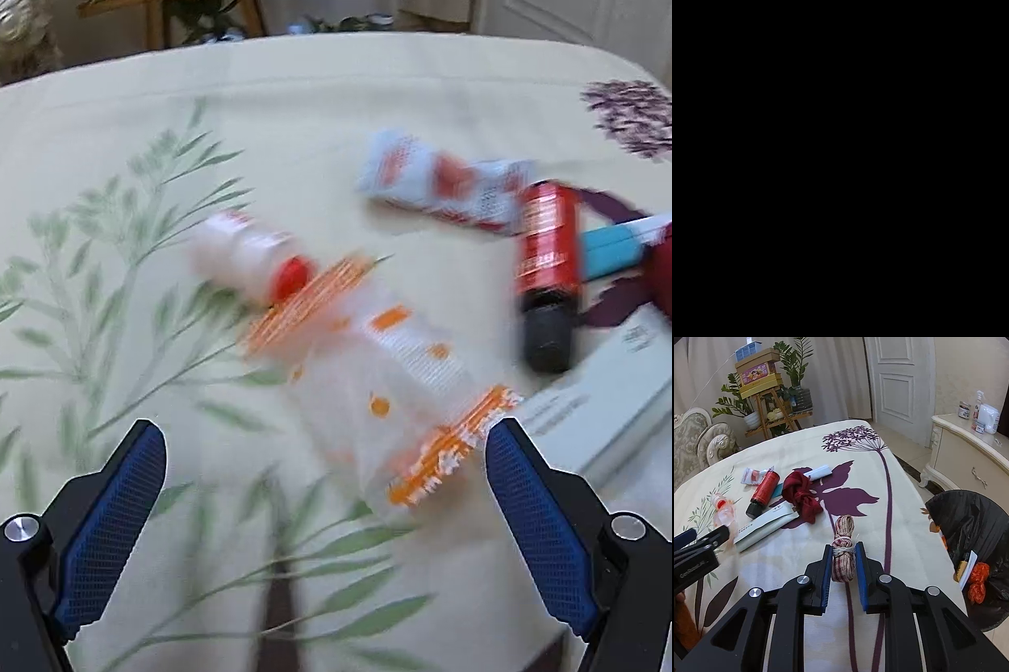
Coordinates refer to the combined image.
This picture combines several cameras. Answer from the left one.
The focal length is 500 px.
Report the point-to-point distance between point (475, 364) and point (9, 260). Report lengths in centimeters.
~19.4 cm

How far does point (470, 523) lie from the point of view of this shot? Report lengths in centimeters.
~12.5 cm

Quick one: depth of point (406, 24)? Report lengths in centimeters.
~176.9 cm

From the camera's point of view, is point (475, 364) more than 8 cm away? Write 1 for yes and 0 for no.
1

